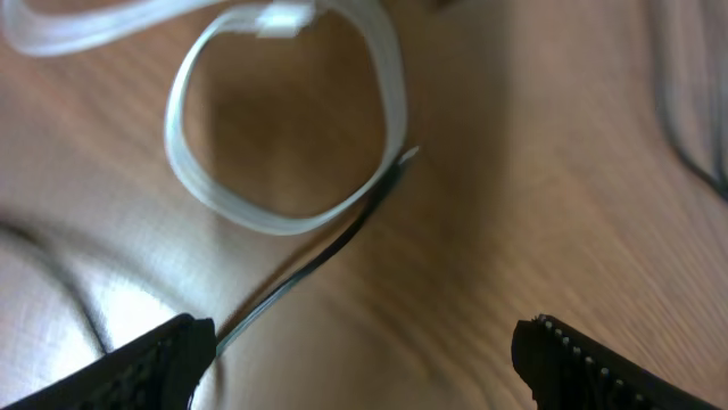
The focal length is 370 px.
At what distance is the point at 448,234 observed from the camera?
200 mm

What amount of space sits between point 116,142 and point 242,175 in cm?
5.0

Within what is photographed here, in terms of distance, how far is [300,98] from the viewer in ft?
0.543

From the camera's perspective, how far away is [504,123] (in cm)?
20.2

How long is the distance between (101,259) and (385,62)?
0.150 meters

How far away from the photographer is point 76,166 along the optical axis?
143 millimetres

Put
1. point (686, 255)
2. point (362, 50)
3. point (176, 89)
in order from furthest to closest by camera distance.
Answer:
point (686, 255) → point (362, 50) → point (176, 89)

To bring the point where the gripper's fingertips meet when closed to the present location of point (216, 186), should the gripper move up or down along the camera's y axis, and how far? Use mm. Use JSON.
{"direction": "up", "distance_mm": 42}

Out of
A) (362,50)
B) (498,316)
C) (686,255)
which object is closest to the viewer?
(362,50)

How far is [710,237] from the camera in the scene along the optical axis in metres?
0.271

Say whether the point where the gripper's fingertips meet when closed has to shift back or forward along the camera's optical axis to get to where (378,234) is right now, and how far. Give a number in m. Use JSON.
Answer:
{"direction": "forward", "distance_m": 0.091}

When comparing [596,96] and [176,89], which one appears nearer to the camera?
[176,89]

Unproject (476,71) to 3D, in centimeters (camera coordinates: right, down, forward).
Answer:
(5.7, -7.0, 19.2)

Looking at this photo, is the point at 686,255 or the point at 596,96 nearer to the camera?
the point at 596,96

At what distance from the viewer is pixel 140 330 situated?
0.517ft

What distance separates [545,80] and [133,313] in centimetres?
23.7

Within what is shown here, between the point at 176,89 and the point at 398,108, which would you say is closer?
the point at 176,89

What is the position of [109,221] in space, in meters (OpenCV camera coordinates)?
(-0.104, 0.007, 0.148)

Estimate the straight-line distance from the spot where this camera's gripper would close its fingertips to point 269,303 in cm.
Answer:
9.1

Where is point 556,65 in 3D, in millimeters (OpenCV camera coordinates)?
(107, -79, 208)

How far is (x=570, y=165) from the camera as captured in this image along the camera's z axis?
22.0cm

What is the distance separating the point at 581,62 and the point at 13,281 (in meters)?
0.293

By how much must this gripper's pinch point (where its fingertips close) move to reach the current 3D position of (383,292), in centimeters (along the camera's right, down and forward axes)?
(1.0, 1.1, 9.7)

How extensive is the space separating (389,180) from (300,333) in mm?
87

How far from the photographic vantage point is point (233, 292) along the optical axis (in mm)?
168

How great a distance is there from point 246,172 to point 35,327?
0.102 m

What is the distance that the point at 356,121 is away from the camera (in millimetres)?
175
